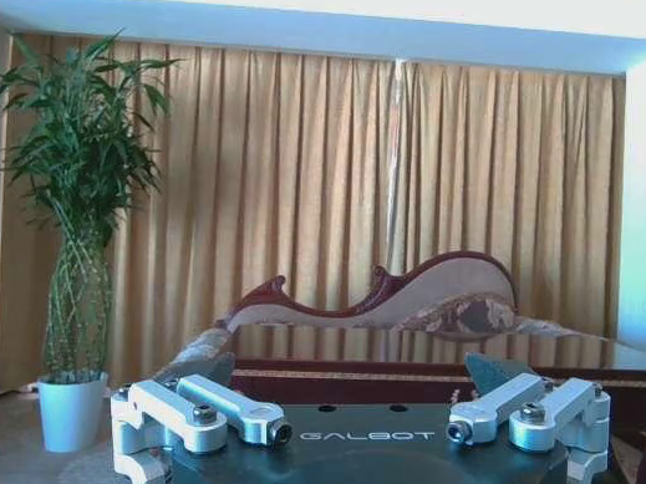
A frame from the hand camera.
Distance of pixel 474,141 from the lens? No need to be exact. Around 3.4 m.
Does pixel 64,390 appear deeper in the image than pixel 213,246? no
Check which of pixel 87,25 and pixel 533,118 is farther from the camera. I think pixel 533,118.
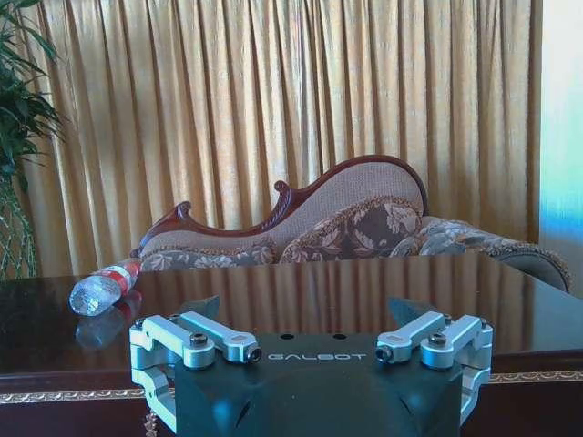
Distance of pixel 315,70 from the lens? No need to be exact. Around 2.4 m.
Does pixel 335,27 appear deeper in the image than pixel 556,59? yes
Check which of pixel 255,169 and pixel 309,204 is farther from the camera. I think pixel 255,169.
